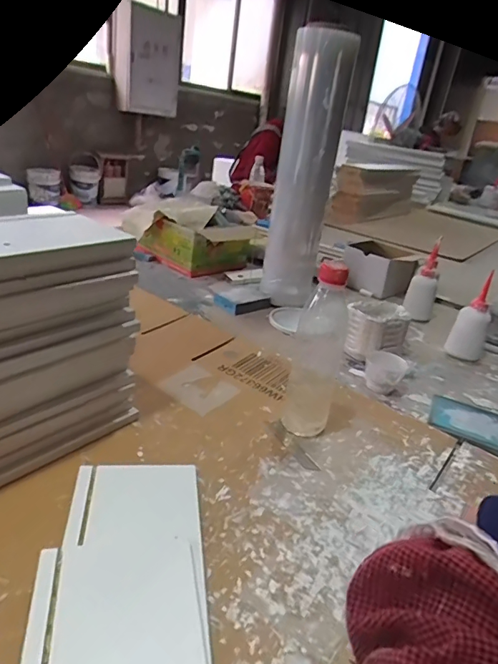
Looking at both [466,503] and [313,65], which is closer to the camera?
[466,503]

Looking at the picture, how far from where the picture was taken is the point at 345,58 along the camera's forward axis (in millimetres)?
781

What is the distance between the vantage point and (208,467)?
52.9 centimetres

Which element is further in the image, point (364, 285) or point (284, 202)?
point (364, 285)

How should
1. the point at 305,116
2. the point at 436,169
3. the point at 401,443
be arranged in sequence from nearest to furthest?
the point at 401,443 < the point at 305,116 < the point at 436,169

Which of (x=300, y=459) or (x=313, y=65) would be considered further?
(x=313, y=65)

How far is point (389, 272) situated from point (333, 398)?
20.95 inches

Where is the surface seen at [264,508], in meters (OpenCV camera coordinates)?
(0.016, 0.183, 0.489)

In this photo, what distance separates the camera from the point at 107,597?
359mm

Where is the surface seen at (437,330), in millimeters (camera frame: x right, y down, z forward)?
(462, -4, 1156)

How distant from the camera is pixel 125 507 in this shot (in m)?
0.439

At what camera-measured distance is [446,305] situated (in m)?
1.122

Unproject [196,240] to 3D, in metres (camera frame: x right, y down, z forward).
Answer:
(-0.117, -0.203, 1.051)

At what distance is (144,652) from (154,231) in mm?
921

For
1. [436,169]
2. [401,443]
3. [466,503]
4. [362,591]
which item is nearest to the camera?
[362,591]

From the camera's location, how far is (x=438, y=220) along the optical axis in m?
2.444

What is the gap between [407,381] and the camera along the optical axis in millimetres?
783

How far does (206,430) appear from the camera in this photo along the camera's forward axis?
587mm

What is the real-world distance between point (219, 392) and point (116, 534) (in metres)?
0.284

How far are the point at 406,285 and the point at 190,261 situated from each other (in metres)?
0.505

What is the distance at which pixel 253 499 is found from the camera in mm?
498

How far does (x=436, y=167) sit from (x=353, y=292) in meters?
1.707

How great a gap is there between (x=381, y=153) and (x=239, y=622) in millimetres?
2289
